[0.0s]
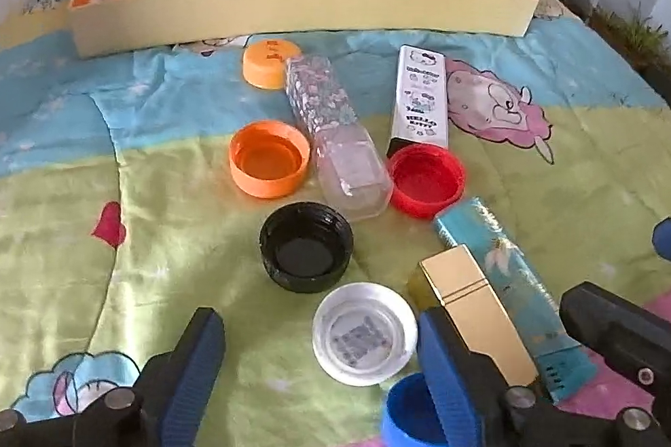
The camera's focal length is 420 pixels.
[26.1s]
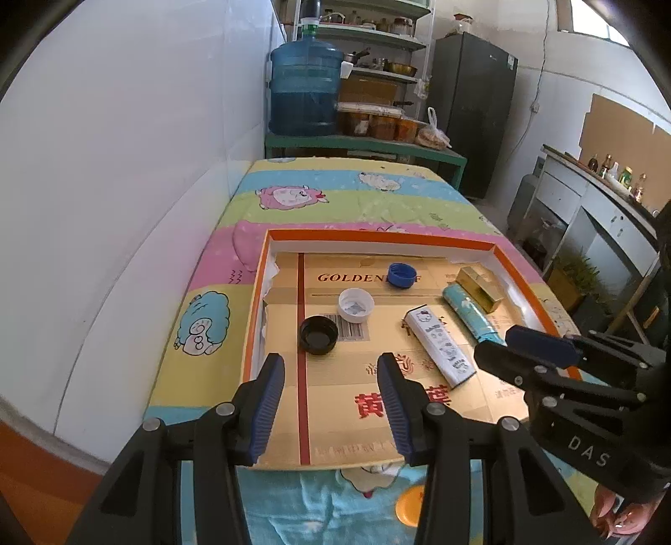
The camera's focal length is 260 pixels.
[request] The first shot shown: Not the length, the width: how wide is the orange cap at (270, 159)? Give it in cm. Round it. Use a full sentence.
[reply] The breadth of the orange cap at (270, 159) is about 3 cm.
